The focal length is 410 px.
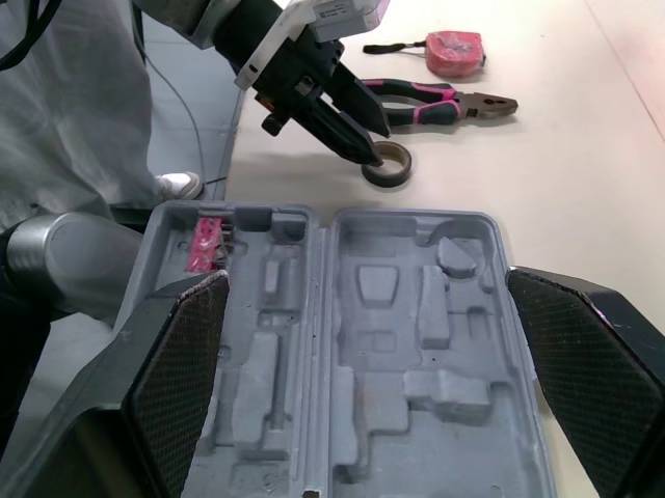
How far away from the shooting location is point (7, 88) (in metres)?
0.55

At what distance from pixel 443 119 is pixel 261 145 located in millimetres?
164

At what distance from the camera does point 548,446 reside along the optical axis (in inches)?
8.45

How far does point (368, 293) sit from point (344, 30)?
0.16 metres

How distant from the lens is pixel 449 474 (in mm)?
217

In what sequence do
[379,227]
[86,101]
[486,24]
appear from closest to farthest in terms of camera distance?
[379,227] → [486,24] → [86,101]

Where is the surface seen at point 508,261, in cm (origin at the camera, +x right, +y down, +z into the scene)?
(12.7, 0.9, 29.4)

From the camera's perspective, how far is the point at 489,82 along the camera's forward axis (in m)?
0.41

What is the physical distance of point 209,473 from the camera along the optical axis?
0.703ft

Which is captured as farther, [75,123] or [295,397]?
[75,123]

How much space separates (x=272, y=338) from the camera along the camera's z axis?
0.25 meters

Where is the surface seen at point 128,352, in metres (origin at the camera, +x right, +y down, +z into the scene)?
(-0.032, 0.016, 0.063)

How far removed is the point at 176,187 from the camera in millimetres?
1071

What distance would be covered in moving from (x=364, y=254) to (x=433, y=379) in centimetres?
9.7

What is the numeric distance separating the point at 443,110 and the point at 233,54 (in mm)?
190

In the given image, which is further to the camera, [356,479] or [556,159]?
[556,159]

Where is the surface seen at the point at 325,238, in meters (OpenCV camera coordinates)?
(-0.006, -0.008, 0.286)

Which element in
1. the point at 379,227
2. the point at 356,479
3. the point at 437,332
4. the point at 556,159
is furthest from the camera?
the point at 556,159

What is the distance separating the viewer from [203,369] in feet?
0.27

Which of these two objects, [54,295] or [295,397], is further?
[54,295]

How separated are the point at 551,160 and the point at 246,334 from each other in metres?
0.29

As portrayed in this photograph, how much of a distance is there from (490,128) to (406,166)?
0.342 ft

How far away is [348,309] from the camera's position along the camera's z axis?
267 millimetres
